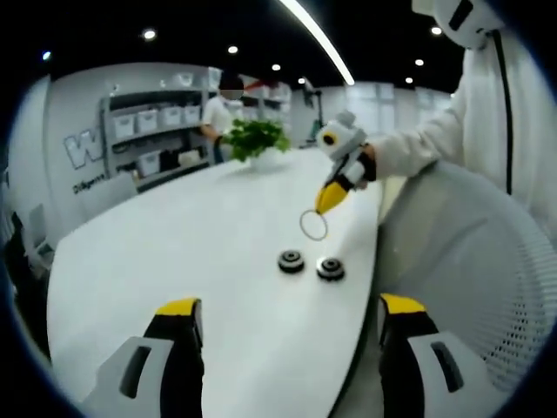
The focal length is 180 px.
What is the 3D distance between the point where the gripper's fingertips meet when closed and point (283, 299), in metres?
0.132

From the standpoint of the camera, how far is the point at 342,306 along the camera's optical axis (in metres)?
0.212

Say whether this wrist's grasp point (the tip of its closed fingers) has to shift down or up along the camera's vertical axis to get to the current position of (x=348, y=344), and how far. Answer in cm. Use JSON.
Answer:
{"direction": "down", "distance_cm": 8.8}

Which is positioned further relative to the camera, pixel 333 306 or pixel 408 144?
pixel 408 144

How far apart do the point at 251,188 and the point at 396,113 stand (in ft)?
16.707

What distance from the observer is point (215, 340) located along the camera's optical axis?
0.171 metres

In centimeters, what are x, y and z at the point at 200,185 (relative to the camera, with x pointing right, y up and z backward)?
(-41.9, 14.1, -84.4)

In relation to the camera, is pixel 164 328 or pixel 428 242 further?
pixel 428 242

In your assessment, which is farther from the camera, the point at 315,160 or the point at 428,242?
the point at 315,160

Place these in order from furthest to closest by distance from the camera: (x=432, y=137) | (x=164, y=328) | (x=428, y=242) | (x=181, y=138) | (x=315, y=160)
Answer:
(x=181, y=138), (x=315, y=160), (x=432, y=137), (x=428, y=242), (x=164, y=328)

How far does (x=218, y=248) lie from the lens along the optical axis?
350 mm

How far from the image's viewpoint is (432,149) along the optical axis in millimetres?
254

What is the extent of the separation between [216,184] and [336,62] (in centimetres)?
394.9

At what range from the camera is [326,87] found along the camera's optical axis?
4.385m

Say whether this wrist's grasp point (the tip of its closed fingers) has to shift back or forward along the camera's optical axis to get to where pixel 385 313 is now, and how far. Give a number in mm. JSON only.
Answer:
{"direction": "back", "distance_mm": 33}

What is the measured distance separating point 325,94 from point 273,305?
5.714 m

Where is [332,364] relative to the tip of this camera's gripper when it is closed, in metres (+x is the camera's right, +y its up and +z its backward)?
(0.046, -0.099, -0.025)

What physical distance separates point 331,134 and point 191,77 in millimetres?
2719

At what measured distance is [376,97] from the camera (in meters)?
3.870

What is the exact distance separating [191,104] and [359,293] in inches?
124.63

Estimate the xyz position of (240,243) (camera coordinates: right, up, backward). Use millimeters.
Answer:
(-90, -61, -364)

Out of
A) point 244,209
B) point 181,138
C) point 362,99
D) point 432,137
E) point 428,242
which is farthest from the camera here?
point 362,99

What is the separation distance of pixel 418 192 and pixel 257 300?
34.3 centimetres

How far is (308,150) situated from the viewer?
176.6 centimetres

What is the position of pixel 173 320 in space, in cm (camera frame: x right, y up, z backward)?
(-5.8, -5.6, -7.1)

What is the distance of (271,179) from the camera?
0.800 m

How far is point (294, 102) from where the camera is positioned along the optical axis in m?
4.858
